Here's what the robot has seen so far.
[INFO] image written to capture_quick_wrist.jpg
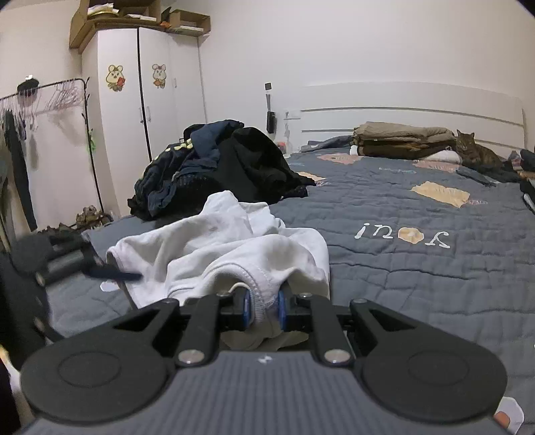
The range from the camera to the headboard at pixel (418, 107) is 129 cm.
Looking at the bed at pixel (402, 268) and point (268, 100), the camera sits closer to the bed at pixel (402, 268).
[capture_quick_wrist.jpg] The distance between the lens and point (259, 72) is 195 cm.
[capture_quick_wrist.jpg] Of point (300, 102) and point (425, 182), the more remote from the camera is point (300, 102).
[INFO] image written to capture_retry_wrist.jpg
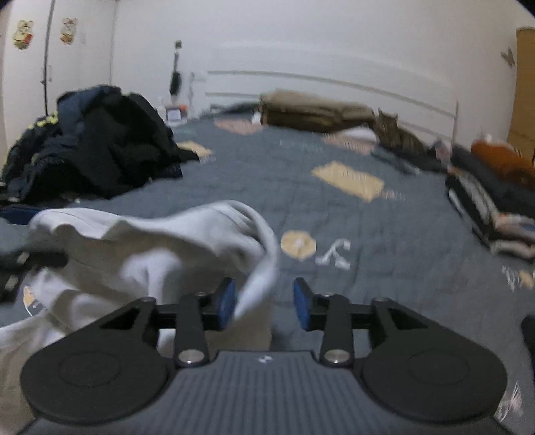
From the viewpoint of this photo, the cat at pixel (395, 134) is 116 cm away.
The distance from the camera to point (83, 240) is 12 cm.
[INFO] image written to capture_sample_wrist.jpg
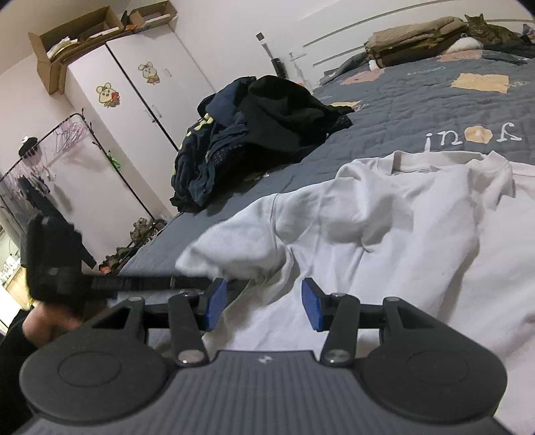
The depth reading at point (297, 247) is 29 cm.
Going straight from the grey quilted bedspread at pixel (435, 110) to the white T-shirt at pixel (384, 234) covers 41 cm.
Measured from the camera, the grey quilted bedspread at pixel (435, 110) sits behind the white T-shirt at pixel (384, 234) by 17 cm.
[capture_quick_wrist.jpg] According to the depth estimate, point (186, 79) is 215 cm from the camera.
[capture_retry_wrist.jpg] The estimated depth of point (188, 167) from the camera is 64 cm.
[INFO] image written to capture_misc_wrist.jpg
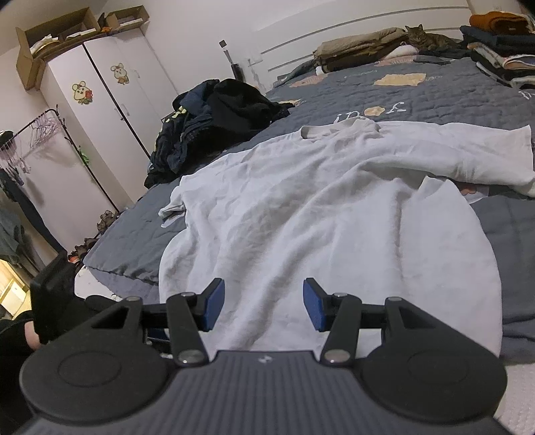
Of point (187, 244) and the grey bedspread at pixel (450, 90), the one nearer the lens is point (187, 244).
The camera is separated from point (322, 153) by 45 cm.
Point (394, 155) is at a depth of 31 cm.
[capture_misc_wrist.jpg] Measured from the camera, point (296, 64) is 167 cm away.
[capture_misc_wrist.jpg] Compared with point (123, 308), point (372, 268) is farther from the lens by 15 cm.
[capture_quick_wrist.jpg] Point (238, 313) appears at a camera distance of 10 cm.
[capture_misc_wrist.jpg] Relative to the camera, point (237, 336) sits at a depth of 25 cm.
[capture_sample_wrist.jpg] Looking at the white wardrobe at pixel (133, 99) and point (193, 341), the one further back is the white wardrobe at pixel (133, 99).
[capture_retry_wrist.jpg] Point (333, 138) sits 117 cm from the camera.
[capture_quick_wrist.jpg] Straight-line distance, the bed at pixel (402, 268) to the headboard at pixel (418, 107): 150 cm.
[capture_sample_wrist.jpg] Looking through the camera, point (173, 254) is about 54 cm away.
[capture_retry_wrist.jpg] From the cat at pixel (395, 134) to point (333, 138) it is 37 cm.
